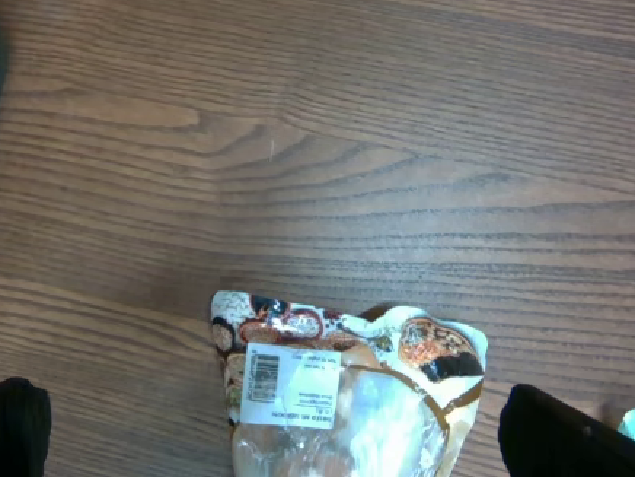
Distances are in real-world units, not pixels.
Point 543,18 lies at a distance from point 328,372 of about 0.24m.
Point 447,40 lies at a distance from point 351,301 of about 0.17m.
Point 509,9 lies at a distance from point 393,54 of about 0.07m.
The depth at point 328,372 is 0.24m.
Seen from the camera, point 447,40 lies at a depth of 0.29m.
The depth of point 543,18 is 0.29m.
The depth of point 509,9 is 0.29m.
